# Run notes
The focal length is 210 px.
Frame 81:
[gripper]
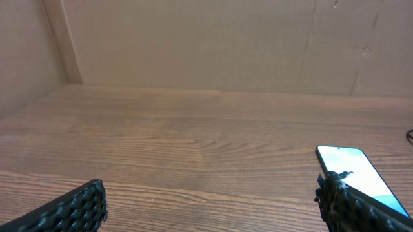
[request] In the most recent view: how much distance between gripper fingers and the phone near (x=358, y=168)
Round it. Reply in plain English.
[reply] 33 cm from the fingertips.
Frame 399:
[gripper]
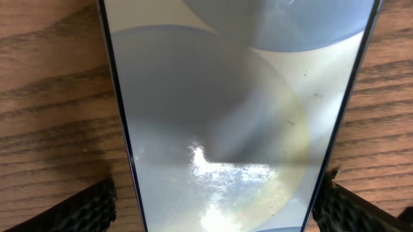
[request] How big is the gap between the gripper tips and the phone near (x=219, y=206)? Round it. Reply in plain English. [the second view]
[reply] The gap is 1 cm.
